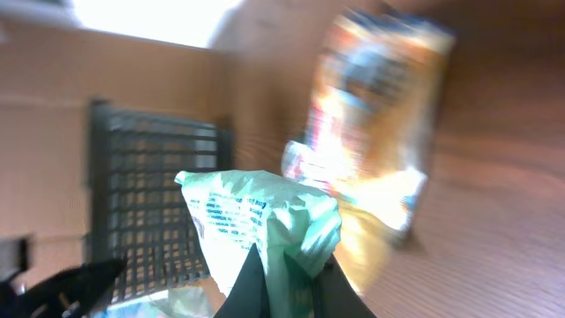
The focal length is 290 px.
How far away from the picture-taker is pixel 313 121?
0.23 m

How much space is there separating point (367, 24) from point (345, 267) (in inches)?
7.26

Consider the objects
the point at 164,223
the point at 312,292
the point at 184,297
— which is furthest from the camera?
the point at 184,297

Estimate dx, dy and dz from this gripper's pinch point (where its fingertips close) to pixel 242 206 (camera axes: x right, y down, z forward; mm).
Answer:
(-13, -18, 6)

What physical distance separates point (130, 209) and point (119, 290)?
153mm

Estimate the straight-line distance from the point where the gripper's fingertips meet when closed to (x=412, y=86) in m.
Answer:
0.12

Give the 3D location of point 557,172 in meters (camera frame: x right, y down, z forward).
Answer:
(0.140, 0.007, 0.143)

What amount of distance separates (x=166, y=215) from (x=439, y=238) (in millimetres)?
504

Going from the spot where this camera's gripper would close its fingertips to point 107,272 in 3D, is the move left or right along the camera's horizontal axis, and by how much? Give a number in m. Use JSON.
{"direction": "left", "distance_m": 0.239}

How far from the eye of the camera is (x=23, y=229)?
2.596 ft

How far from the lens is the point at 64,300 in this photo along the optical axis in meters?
0.31

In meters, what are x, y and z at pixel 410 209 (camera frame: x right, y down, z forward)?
(0.099, 0.040, 0.218)

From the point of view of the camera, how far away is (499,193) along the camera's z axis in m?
0.17

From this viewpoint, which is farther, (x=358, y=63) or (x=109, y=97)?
(x=109, y=97)

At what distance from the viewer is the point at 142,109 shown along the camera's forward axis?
2.932 ft

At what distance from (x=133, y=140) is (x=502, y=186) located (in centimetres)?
55.3

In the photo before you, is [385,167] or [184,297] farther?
[184,297]

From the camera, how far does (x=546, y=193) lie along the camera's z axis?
147 mm

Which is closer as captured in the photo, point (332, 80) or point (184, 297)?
point (332, 80)

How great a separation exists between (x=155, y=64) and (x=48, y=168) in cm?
43.0

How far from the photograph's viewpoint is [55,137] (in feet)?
2.65

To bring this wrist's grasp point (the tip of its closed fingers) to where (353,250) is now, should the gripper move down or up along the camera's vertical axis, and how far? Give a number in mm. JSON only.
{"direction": "down", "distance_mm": 35}

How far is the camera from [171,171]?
0.57 meters

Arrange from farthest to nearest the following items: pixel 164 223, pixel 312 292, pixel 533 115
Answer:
pixel 164 223 > pixel 533 115 > pixel 312 292

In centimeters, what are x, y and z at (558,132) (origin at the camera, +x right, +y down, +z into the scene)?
(14.0, -1.3, 14.3)

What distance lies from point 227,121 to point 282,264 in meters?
0.64

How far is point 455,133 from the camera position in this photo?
0.19 m
